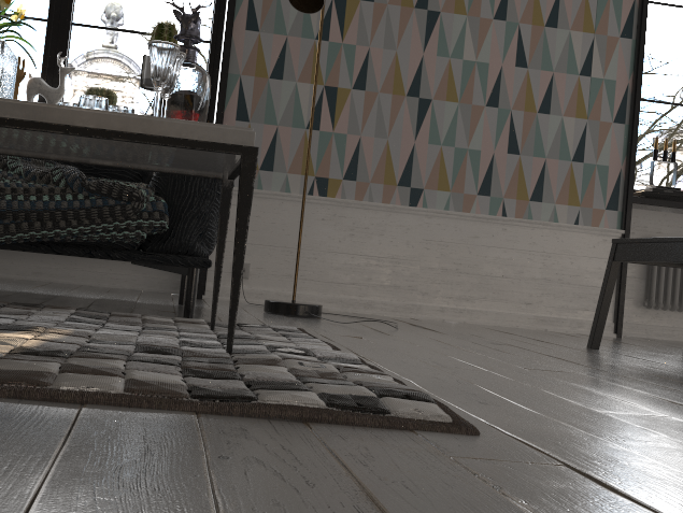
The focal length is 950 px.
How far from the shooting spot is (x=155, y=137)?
6.55 feet

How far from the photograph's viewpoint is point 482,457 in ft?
4.10

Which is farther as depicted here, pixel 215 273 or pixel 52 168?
pixel 52 168

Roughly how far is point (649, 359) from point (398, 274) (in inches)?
69.3

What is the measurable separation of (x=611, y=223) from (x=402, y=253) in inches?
47.7

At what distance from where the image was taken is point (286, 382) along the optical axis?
1592mm

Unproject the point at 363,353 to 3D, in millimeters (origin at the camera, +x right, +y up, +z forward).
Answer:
(58, -261, 2597)

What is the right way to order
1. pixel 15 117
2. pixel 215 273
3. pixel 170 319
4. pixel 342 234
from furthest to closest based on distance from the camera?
pixel 342 234
pixel 170 319
pixel 215 273
pixel 15 117

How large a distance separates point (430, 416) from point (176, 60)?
52.0 inches

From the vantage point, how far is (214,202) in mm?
3354

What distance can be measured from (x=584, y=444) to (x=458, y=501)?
50cm

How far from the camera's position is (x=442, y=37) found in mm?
5182

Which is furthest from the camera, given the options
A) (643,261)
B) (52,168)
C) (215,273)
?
(643,261)

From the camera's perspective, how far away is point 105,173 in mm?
3740

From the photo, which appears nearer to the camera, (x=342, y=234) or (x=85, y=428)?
(x=85, y=428)

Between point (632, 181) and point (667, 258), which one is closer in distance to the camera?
point (667, 258)

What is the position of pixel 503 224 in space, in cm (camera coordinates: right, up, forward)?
(89, 18, 523)

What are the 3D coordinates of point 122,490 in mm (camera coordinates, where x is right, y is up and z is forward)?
(-201, -215, 878)

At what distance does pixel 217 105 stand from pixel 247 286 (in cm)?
96

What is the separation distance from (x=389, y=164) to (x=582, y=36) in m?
1.33

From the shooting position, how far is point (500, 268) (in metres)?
5.24

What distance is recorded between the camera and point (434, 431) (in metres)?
1.41

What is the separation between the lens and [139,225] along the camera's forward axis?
3.17 meters
